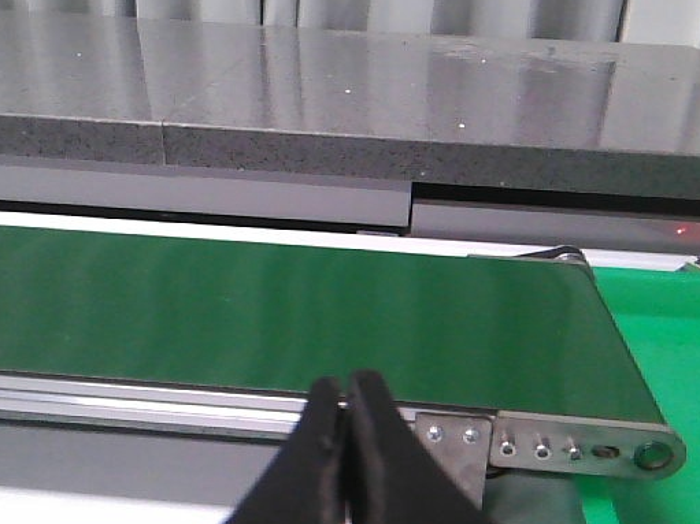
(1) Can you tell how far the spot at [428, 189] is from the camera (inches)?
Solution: Approximately 24.4 in
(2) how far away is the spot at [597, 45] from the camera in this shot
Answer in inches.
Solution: Approximately 42.2 in
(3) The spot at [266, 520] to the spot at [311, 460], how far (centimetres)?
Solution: Approximately 1.3 cm
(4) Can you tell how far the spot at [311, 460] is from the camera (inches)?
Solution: Approximately 3.4 in
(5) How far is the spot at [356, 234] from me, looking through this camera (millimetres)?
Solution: Approximately 635 mm
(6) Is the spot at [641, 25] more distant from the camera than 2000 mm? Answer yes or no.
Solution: No
